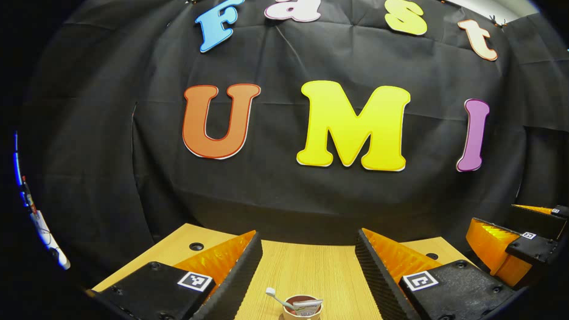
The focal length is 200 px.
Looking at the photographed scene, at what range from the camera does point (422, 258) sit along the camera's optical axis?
78 millimetres

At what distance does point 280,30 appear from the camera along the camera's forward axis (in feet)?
1.811

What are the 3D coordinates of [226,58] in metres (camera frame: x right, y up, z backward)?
(-0.224, 0.408, -0.596)

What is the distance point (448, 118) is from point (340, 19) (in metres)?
0.559

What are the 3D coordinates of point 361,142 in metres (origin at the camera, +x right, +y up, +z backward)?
(0.225, 0.058, -0.535)

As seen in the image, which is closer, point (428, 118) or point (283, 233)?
point (428, 118)

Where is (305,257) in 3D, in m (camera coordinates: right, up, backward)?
(0.053, -0.344, -0.533)

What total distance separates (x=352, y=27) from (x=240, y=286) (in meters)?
0.783

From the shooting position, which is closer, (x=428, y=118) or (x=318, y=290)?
(x=318, y=290)

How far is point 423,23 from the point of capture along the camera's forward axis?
435mm

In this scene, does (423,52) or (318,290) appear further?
(423,52)

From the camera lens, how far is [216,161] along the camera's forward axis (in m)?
0.611

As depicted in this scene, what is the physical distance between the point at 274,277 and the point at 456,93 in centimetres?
87.4

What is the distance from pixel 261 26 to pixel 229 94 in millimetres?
329

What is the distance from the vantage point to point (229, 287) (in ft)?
0.246

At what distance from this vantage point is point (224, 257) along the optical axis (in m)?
0.105

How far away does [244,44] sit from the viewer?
583 mm

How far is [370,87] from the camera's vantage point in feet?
1.672

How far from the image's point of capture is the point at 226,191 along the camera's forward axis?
2.013ft

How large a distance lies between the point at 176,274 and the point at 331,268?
526mm

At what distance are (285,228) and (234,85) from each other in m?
0.561
